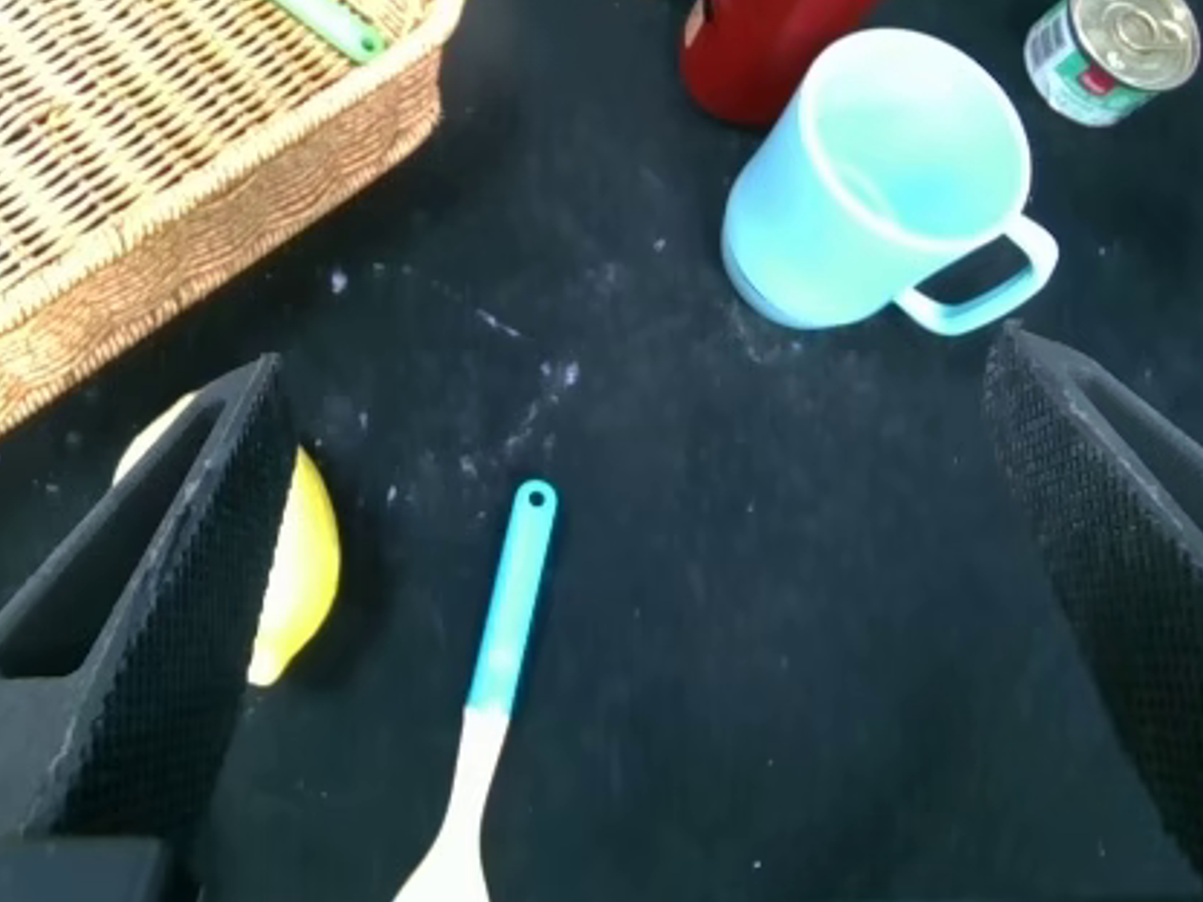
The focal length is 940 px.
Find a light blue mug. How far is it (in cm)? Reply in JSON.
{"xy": [886, 177], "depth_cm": 34.6}
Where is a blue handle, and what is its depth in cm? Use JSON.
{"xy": [533, 510], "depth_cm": 31.4}
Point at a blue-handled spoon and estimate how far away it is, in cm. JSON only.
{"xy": [449, 871], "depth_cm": 29.2}
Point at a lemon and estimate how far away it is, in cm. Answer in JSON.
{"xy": [307, 553], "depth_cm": 26.6}
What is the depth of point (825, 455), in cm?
36.2
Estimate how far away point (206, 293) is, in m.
0.33
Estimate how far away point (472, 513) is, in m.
0.33
